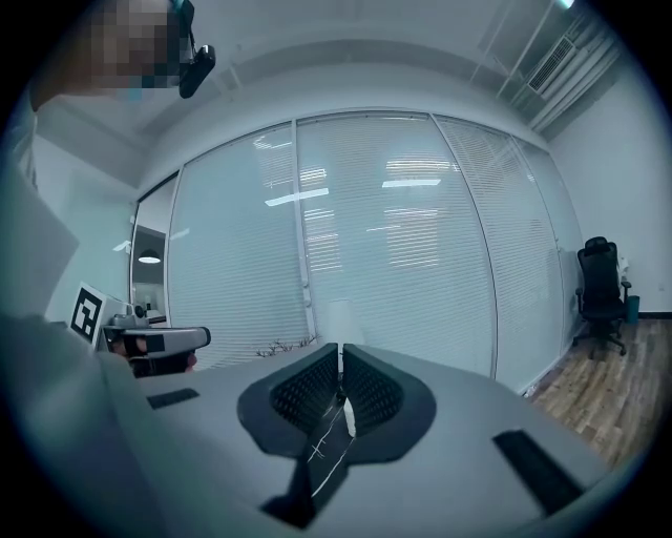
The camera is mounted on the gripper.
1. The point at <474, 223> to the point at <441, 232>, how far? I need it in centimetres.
26.7
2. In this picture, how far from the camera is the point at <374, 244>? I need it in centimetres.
79.9
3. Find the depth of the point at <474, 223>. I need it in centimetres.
78.7
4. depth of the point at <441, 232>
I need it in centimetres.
79.0
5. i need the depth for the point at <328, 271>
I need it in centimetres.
79.1
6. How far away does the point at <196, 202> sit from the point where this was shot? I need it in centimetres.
86.7
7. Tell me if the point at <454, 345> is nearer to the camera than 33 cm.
No
